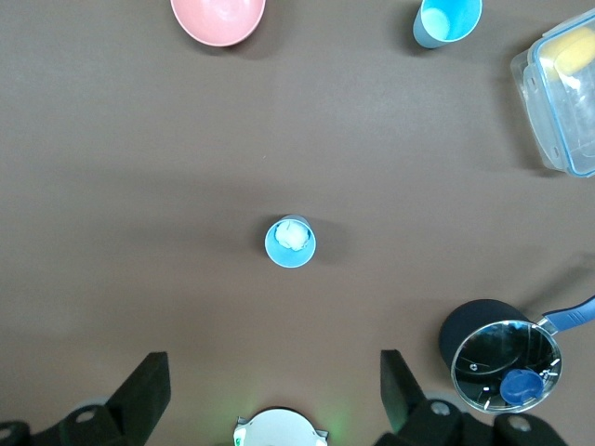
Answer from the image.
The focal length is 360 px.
(1) Jaw opening for the cup at [290, 241] in inches?
Solution: 3.3 inches.
(2) How far is the cup at [290, 241] from me, looking through this camera in inches?
Solution: 23.6 inches.
